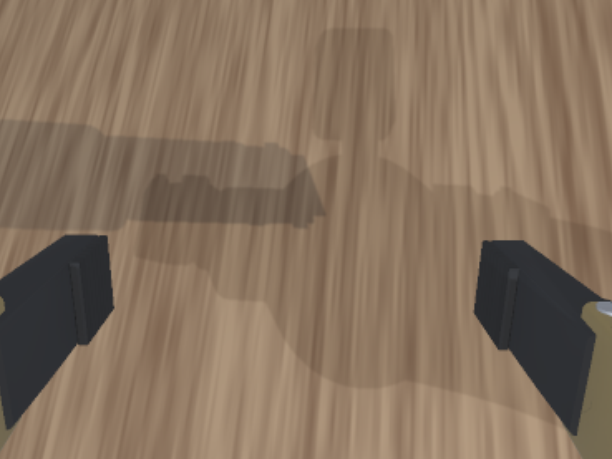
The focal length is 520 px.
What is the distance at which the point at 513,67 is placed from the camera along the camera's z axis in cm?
23.1

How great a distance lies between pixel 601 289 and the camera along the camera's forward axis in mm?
197

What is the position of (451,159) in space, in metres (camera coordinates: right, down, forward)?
(0.061, -0.029, 0.219)

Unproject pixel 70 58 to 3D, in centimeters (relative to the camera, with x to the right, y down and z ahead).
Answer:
(-11.8, -8.6, 25.9)

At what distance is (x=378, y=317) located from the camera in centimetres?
20.2

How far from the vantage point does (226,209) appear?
0.731 feet

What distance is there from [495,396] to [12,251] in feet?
0.669

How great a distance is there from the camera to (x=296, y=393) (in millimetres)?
196

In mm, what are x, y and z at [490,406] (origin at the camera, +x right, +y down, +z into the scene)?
(64, 62, 188)

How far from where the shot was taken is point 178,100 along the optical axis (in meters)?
0.244

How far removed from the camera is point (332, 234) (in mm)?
214

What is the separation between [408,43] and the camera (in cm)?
24.0

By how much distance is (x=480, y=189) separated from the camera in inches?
8.43
